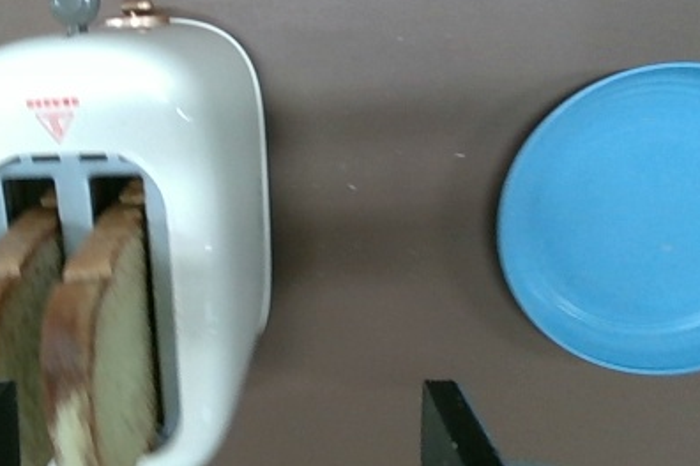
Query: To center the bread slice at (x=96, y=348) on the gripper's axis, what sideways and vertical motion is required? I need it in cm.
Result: 5.3 centimetres left, then 2.5 centimetres down
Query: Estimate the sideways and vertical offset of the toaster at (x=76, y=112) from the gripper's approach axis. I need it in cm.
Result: 7.2 centimetres left, then 6.1 centimetres up
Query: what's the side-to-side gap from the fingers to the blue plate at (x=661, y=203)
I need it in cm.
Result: 25.9 centimetres right
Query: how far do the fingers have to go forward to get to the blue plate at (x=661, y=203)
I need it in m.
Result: 0.265 metres
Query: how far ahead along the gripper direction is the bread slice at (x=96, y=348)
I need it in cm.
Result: 8.8 centimetres
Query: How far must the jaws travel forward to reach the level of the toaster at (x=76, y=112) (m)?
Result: 0.139 metres
